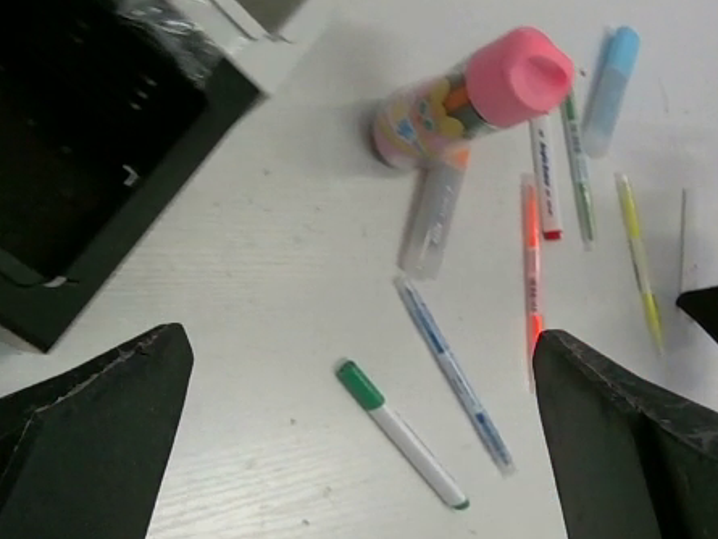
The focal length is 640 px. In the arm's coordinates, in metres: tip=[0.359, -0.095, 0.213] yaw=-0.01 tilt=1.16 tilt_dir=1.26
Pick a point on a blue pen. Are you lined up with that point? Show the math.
Blue pen: pixel (420, 313)
Going straight down, the gripper lands at: (151, 363)
Gap right in the image ≈ 0.159 m
Gap up in the image ≈ 0.034 m
Image right, in the arm's axes = (cos(yaw), sin(yaw)) = (cos(-0.01), sin(-0.01)) = (1.000, -0.010)
Image up, in the arm's axes = (-sin(yaw), cos(yaw)) = (0.010, 1.000)
Move = gap right × image right + gap up × image up = 0.159 × (1.000, -0.010) + 0.034 × (0.010, 1.000) = (0.159, 0.032) m
Target = tip + move = (0.359, -0.095) + (0.159, 0.032) = (0.518, -0.063) m
Length of the move = √(0.159² + 0.032²) = 0.162 m
Lined up (within 0.02 m)? 0.162 ≥ 0.02, so no
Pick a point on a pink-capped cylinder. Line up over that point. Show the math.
Pink-capped cylinder: pixel (517, 78)
Going straight down, the gripper lands at: (151, 363)
Gap right in the image ≈ 0.123 m
Gap up in the image ≈ 0.129 m
Image right, in the arm's axes = (cos(yaw), sin(yaw)) = (cos(-0.01), sin(-0.01)) = (1.000, -0.010)
Image up, in the arm's axes = (-sin(yaw), cos(yaw)) = (0.010, 1.000)
Move = gap right × image right + gap up × image up = 0.123 × (1.000, -0.010) + 0.129 × (0.010, 1.000) = (0.124, 0.128) m
Target = tip + move = (0.359, -0.095) + (0.124, 0.128) = (0.483, 0.033) m
Length of the move = √(0.124² + 0.128²) = 0.178 m
Lined up before the move (within 0.02 m)? 0.178 ≥ 0.02, so no
